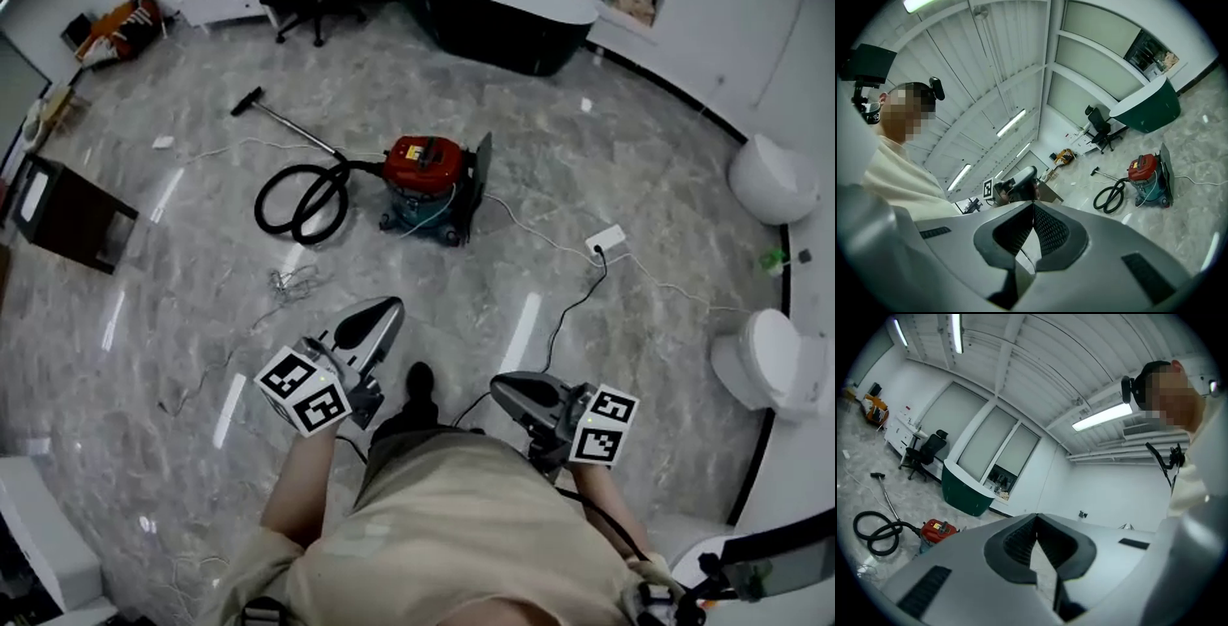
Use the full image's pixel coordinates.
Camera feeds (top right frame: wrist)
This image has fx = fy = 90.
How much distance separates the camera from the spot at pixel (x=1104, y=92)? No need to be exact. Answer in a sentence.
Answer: From where the picture was taken, the spot at pixel (x=1104, y=92) is about 164 centimeters away.
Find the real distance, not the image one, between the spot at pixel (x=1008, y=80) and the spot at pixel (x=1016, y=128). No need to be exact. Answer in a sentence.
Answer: The spot at pixel (x=1016, y=128) lies at a distance from the spot at pixel (x=1008, y=80) of about 164 centimeters.
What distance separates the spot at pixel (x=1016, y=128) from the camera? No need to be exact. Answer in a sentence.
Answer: The spot at pixel (x=1016, y=128) has a depth from the camera of 322 centimeters.
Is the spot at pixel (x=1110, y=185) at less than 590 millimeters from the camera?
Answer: no
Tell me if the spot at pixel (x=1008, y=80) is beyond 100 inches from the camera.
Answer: no
